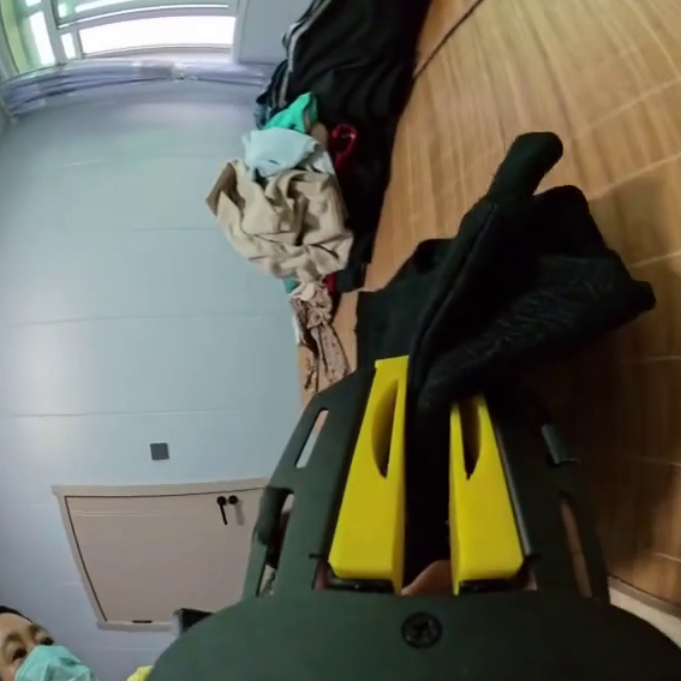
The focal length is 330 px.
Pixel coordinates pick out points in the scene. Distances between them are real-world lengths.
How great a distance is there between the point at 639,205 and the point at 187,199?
2.537 meters

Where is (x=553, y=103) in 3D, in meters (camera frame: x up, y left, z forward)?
(0.245, -0.189, 0.241)

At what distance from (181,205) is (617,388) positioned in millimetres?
2557

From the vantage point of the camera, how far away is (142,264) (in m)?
2.054

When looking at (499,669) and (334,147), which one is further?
(334,147)

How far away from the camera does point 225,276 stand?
218.6 cm

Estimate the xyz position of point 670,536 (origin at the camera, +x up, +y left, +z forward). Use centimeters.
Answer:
(-13.1, -21.4, 12.1)

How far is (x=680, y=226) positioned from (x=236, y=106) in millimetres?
3014

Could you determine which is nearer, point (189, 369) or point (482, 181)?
point (482, 181)

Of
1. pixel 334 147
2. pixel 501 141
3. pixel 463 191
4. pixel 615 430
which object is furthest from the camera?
pixel 334 147

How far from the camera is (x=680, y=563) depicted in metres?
0.107

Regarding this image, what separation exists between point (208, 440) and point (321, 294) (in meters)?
1.481

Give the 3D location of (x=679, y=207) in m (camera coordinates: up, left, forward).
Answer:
(0.101, -0.215, 0.136)

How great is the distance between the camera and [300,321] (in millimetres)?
1249

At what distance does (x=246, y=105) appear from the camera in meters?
2.339

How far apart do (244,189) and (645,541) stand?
1.042 meters

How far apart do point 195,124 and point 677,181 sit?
2932 mm

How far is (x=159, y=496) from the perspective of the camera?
74.77 inches

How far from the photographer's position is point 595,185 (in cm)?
20.6

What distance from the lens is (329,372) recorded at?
1080 millimetres

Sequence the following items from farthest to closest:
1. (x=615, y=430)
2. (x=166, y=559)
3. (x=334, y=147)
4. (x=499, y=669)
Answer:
(x=166, y=559), (x=334, y=147), (x=615, y=430), (x=499, y=669)

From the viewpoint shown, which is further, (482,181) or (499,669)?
(482,181)

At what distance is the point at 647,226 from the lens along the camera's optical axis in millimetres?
161
